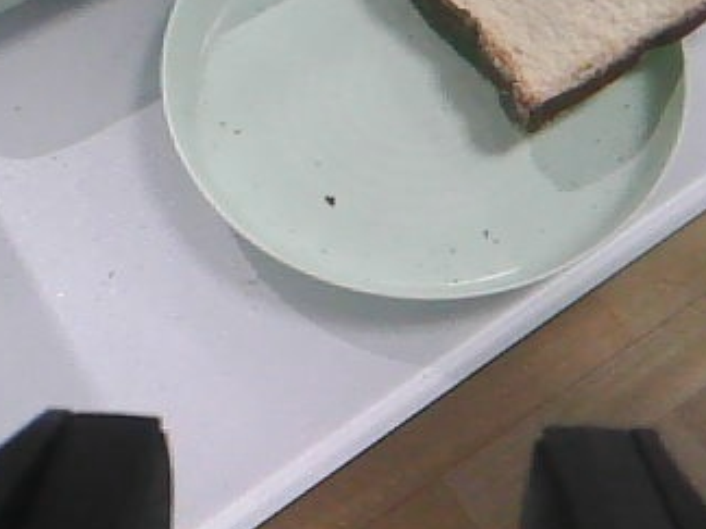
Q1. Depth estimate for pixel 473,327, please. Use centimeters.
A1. 35.6 centimeters

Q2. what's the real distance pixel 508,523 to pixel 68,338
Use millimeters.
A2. 828 millimeters

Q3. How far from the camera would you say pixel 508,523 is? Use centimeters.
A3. 110.6 centimeters

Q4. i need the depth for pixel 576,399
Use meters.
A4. 1.163 meters

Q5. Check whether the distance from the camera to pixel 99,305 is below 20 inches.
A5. yes

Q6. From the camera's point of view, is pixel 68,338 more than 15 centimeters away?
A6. yes

